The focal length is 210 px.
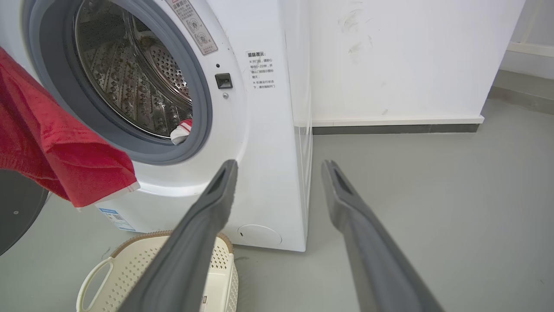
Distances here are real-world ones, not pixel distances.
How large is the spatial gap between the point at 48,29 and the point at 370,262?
55.4 centimetres

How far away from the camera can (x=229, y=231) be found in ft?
1.832

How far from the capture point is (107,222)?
765mm

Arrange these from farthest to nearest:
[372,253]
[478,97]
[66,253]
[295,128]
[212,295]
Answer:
[478,97] > [66,253] > [212,295] > [295,128] > [372,253]

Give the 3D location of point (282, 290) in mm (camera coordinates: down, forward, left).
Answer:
(342, 520, -17)

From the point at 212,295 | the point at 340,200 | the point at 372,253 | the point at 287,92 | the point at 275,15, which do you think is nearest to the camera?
the point at 372,253

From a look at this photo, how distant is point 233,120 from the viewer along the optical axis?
35.8cm

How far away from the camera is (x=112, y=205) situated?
0.592m

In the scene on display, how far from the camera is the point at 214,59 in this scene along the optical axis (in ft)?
0.987

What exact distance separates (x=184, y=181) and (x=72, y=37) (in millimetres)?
360

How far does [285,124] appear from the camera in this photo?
1.061 feet

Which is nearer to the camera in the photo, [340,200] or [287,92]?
[340,200]

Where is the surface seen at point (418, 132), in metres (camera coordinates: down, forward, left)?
(-0.088, 0.918, -0.625)

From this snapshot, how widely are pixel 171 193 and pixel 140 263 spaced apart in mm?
224

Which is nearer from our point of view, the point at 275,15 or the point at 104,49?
the point at 275,15

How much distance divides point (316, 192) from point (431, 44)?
65.5 cm

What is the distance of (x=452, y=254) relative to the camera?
1.708ft

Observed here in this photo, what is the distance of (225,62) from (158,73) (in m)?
0.492

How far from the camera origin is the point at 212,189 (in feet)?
0.298

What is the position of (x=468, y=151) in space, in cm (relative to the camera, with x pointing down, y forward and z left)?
(-0.5, 78.8, -73.9)

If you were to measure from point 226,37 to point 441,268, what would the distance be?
2.227 ft

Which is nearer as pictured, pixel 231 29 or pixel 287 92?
pixel 231 29

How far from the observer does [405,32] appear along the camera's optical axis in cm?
71.9
